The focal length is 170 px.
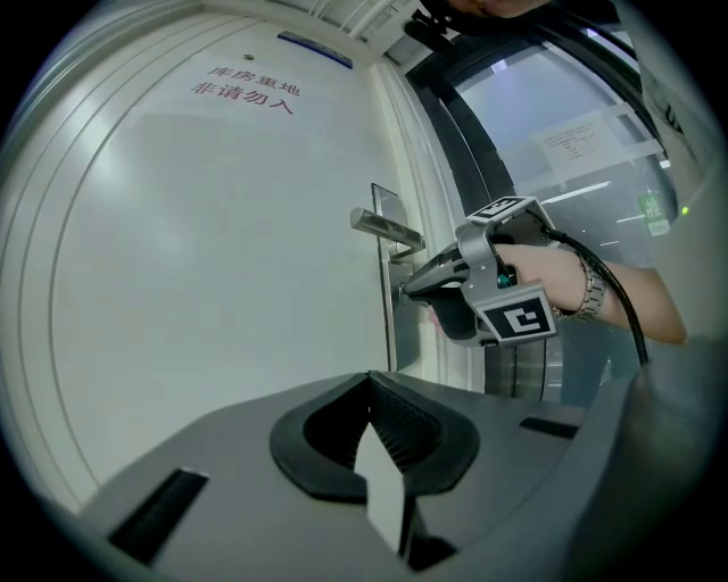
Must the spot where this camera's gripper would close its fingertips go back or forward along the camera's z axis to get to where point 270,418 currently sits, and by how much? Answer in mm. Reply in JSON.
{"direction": "back", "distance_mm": 56}

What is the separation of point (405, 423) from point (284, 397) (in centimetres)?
6.0

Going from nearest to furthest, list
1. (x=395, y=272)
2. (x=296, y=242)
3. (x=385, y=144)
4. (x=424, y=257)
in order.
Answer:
(x=296, y=242) → (x=395, y=272) → (x=424, y=257) → (x=385, y=144)

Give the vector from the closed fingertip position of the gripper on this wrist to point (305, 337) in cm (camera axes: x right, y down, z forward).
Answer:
(-7.5, 0.0, 7.4)

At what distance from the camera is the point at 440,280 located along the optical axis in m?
0.20

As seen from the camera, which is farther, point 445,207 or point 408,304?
point 445,207

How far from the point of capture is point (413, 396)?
73 millimetres

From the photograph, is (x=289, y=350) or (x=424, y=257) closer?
(x=289, y=350)

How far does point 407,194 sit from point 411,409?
0.37 metres

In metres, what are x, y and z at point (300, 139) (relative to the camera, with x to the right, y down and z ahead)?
(-0.100, -0.238, 0.209)

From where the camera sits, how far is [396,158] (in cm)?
34.9

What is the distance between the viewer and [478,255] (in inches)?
5.43

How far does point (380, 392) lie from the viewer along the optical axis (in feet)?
0.29

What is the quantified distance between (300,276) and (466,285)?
6.79 inches

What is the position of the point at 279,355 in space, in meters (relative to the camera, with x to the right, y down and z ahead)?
(-0.090, 0.069, 0.164)

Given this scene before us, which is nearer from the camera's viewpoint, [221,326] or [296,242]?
[221,326]

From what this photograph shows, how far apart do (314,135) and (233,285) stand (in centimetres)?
27.1

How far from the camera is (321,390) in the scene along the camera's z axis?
0.08 metres

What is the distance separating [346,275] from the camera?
22.9 cm

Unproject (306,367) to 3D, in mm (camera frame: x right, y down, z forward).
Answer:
(-65, 88, 178)

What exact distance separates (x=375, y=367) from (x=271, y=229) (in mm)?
228

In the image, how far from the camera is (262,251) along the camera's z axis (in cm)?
16.8

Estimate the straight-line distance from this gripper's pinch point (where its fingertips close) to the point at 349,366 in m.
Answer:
0.12

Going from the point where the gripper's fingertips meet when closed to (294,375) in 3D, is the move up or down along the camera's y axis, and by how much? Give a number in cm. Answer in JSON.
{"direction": "down", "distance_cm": 4.0}

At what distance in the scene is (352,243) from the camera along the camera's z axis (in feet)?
0.80

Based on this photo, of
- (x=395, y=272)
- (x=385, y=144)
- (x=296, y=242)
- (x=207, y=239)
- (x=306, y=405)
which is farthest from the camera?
(x=385, y=144)

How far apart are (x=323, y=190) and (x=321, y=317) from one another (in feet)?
0.59
